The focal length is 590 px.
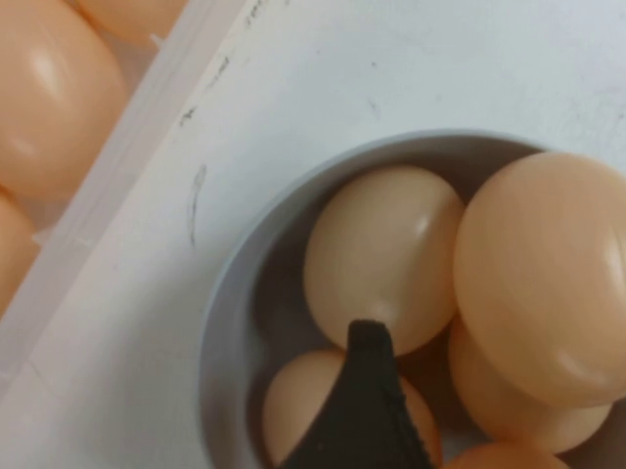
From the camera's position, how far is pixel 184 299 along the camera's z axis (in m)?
0.177

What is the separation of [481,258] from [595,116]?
7.9 centimetres

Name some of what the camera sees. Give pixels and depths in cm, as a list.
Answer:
- large egg (548, 275): 11.4 cm

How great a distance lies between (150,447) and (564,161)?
146 millimetres

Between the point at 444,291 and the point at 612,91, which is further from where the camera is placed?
the point at 612,91

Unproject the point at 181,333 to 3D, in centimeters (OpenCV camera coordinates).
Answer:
(-4.0, 2.8, 17.9)

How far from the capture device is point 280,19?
0.167 meters

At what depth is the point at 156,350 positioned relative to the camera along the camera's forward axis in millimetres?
180

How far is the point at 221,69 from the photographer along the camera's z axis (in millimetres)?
169

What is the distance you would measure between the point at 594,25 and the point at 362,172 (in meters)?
0.084

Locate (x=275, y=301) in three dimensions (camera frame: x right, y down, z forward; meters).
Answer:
(-0.011, 0.017, 0.164)

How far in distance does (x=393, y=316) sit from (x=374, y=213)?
24 mm

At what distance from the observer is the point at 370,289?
0.136m

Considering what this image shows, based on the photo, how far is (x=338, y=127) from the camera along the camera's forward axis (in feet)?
0.557

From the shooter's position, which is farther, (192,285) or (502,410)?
(192,285)

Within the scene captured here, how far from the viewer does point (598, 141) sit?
174mm

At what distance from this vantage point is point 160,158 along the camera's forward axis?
172mm
